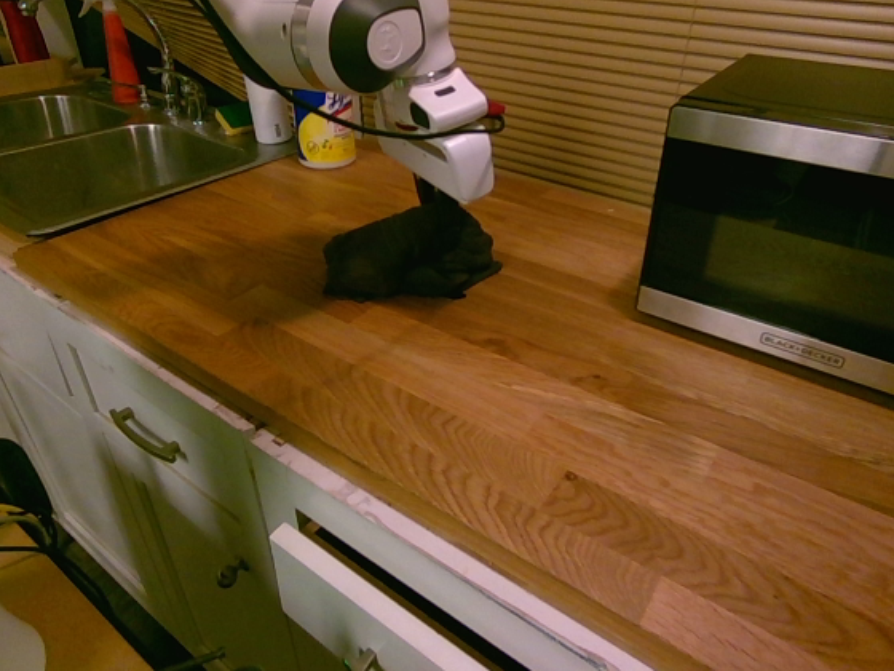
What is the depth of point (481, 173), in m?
0.622
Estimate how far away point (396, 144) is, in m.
0.730
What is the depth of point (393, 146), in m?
0.740
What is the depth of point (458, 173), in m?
0.613
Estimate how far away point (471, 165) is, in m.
0.614
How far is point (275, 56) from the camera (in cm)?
55.7
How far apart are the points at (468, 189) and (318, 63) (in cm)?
18.3
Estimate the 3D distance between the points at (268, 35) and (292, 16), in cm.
3.4
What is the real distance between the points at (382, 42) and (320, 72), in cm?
5.9
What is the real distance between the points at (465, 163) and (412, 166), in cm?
12.0
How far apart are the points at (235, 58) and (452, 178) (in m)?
0.232
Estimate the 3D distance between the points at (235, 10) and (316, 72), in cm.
9.6
